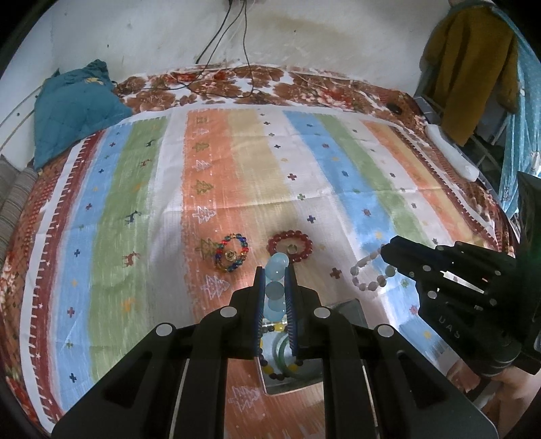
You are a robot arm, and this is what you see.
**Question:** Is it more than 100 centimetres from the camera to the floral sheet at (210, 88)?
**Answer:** No.

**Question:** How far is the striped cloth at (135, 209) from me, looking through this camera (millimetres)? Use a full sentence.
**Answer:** From where the picture was taken, the striped cloth at (135, 209) is about 327 millimetres away.

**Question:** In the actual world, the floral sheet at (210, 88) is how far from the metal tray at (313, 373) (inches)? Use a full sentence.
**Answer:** The vector from the floral sheet at (210, 88) to the metal tray at (313, 373) has a length of 34.7 inches.

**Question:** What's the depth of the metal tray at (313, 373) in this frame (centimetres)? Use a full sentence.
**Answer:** The metal tray at (313, 373) is at a depth of 22.6 centimetres.

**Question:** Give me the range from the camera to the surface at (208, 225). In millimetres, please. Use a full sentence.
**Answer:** The camera is separated from the surface at (208, 225) by 340 millimetres.

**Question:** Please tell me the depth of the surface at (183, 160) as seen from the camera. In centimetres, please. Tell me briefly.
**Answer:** The surface at (183, 160) is at a depth of 41.8 centimetres.

